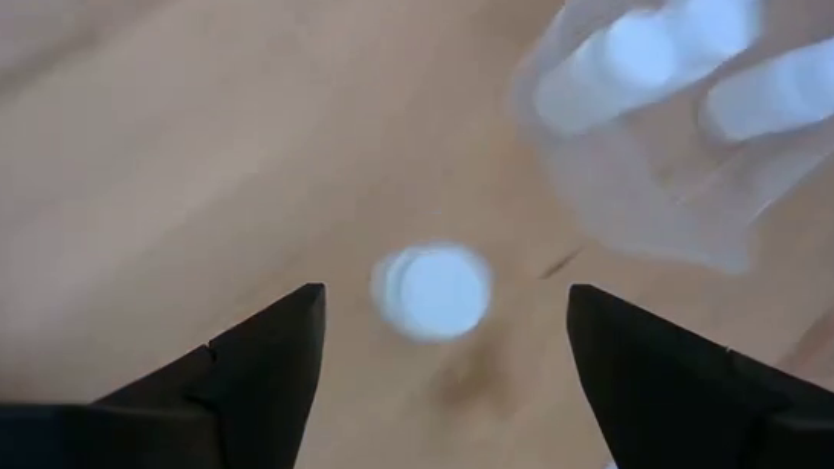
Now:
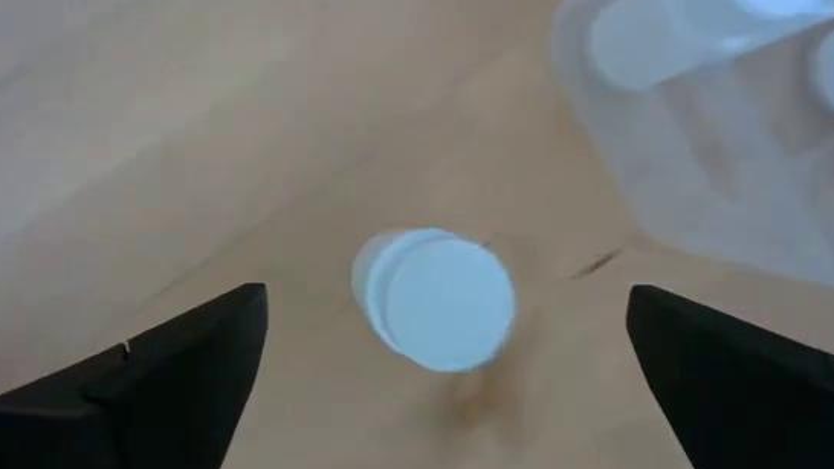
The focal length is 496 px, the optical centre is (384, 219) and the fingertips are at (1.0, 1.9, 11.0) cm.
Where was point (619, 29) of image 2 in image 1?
[551, 95]
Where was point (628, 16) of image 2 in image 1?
[555, 85]
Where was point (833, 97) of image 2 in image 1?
[725, 132]
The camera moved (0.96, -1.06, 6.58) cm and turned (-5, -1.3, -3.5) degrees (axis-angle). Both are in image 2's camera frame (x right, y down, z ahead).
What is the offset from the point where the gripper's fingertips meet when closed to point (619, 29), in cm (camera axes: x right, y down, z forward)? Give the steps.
In image 1: (551, 95)
Lens distortion: small
Corrected for the turn = (551, 95) rotated by (5, 1.3, 3.5) degrees = (577, 58)
Shift in x = 577 − 619 = -42 px
Pixels from centre = 577 − 384 = 193 px
Depth = (focal length × move right − pixels from centre × move ahead) ÷ shift = (496 × 0.96 − 193 × 6.58) ÷ (-42) = (476.16 − 1269.94) ÷ (-42) = -793.78 ÷ (-42) = 18.9 cm
Right of the camera = (x − centre x) × depth ÷ focal length = (619 − 384) × 18.9 ÷ 496 = 9.0 cm
Down from the camera = (y − centre y) × depth ÷ focal length = (29 − 219) × 18.9 ÷ 496 = -7.2 cm
Offset = (right, down, depth) − fingertips = (9.0, -7.2, 18.9) − (1.0, 1.9, 11.0) = (8.0, -9.1, 7.9) cm
Between the fingers? no
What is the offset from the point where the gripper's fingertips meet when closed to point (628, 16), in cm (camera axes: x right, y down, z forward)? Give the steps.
In image 1: (555, 85)
Lens distortion: small
Corrected for the turn = (555, 85) rotated by (5, 1.3, 3.5) degrees = (582, 48)
Shift in x = 582 − 628 = -46 px
Pixels from centre = 582 − 384 = 198 px
Depth = (focal length × move right − pixels from centre × move ahead) ÷ shift = (496 × 0.96 − 198 × 6.58) ÷ (-46) = (476.16 − 1302.84) ÷ (-46) = -826.68 ÷ (-46) = 18.0 cm
Right of the camera = (x − centre x) × depth ÷ focal length = (628 − 384) × 18.0 ÷ 496 = 8.9 cm
Down from the camera = (y − centre y) × depth ÷ focal length = (16 − 219) × 18.0 ÷ 496 = -7.4 cm
Offset = (right, down, depth) − fingertips = (8.9, -7.4, 18.0) − (1.0, 1.9, 11.0) = (7.9, -9.3, 7.0) cm
Between the fingers? no
